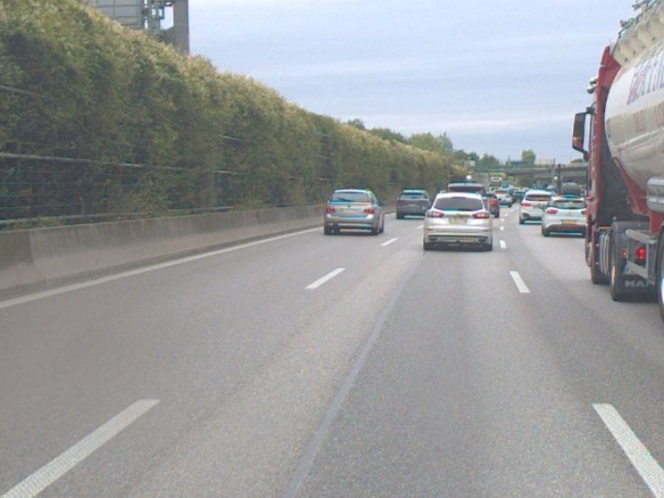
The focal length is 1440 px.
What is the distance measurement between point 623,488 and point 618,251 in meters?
13.6

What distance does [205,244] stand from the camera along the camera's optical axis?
35.2 metres

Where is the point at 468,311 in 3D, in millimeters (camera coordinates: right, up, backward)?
(1762, -769, -18458)

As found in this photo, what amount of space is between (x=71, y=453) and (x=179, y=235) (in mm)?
24475

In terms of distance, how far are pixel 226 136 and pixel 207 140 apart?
14.2 ft

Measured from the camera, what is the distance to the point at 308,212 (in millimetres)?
56655

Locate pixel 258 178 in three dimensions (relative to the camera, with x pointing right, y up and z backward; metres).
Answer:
(-2.40, 2.25, -48.15)

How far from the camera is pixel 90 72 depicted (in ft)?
86.8

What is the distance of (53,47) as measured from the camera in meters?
24.0

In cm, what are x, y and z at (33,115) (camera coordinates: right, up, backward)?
(-488, 211, -2425)

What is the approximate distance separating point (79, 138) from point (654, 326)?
45.3ft

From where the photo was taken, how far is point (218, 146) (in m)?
39.3

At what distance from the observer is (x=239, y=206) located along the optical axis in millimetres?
44376

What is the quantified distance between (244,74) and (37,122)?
73.0 ft

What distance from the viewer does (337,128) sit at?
71147 mm

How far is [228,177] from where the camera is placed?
43.4 metres

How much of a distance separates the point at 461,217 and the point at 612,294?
14512 mm

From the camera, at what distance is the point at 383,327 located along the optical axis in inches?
648
